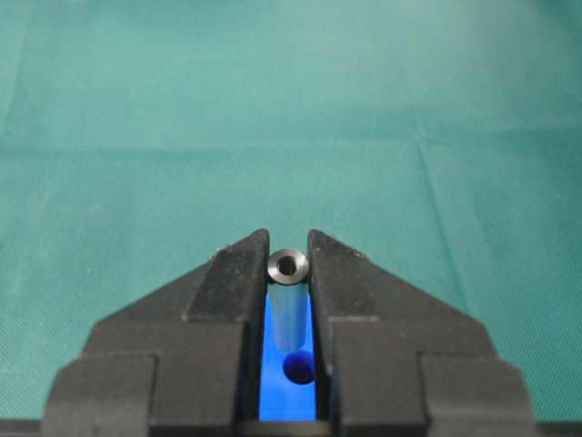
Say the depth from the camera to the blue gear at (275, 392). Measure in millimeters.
213
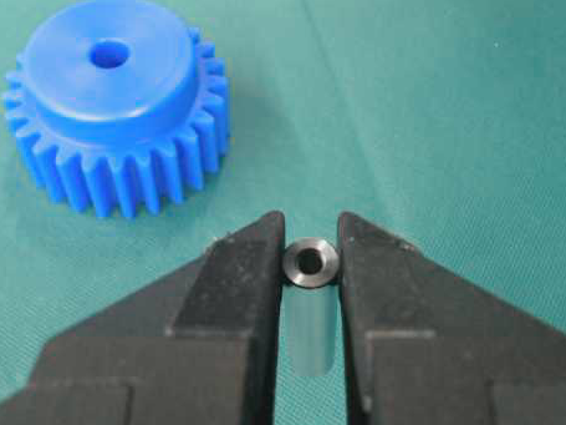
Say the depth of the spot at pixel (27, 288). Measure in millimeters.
280
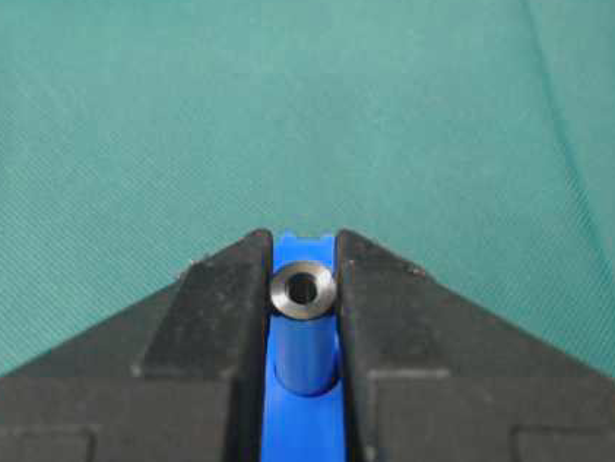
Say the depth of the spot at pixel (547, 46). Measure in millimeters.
301
